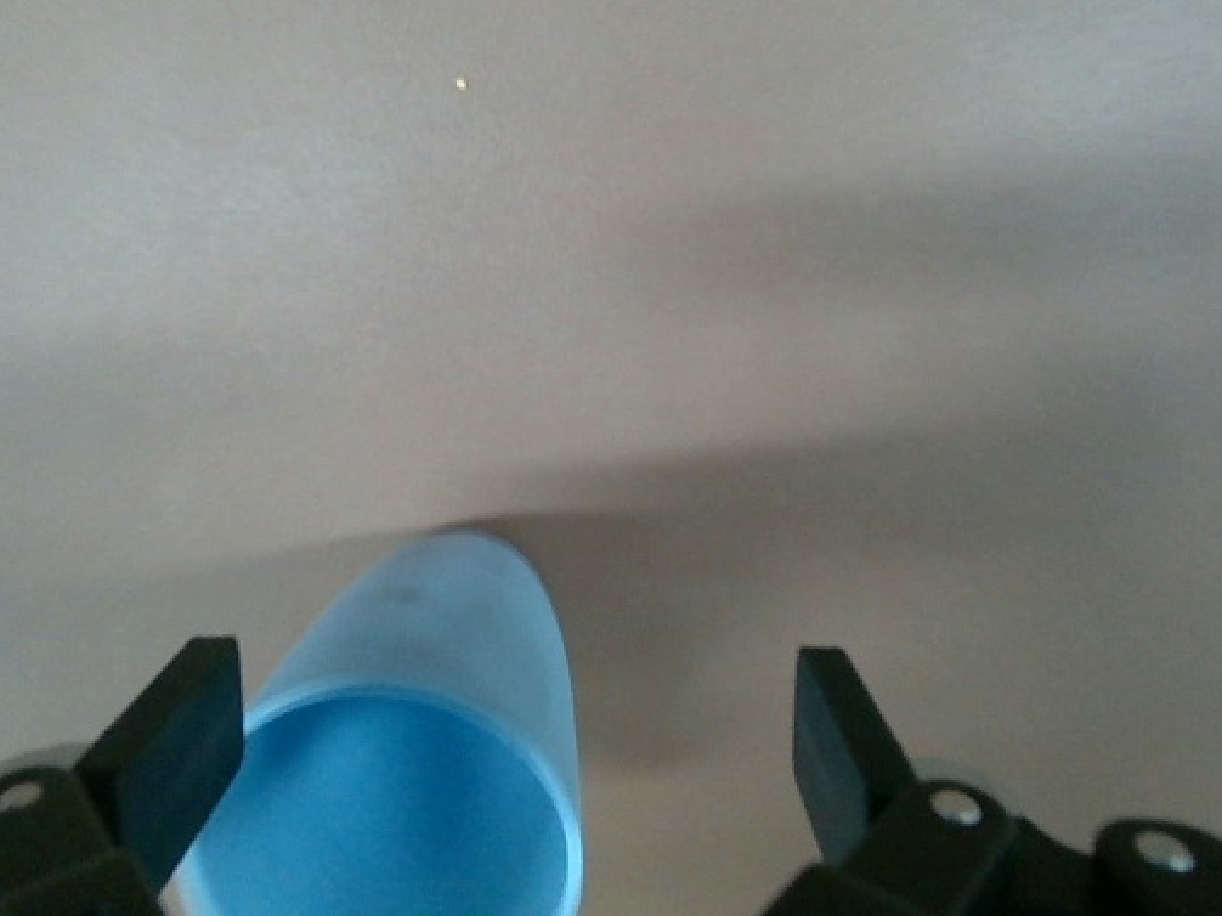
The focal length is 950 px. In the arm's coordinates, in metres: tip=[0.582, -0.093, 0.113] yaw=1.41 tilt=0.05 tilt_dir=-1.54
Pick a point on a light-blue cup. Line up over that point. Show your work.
Light-blue cup: at (438, 747)
Going straight down, the gripper lands at: (562, 514)
Error right in the image ≈ -0.034 m
Error up in the image ≈ -0.058 m
Image right, in the arm's axes = (cos(yaw), sin(yaw)) = (cos(1.41), sin(1.41)) = (0.160, 0.987)
Image up, in the arm's axes = (-sin(yaw), cos(yaw)) = (-0.987, 0.160)
Move = error right × image right + error up × image up = -0.034 × (0.160, 0.987) + (-0.058) × (-0.987, 0.160) = (0.052, -0.043) m
Goal = tip + move = (0.582, -0.093) + (0.052, -0.043) = (0.634, -0.136) m
Length of the move = √(0.052² + (-0.043)²) = 0.067 m
Lined up to begin with (within 0.02 m)? 0.067 ≥ 0.02, so no
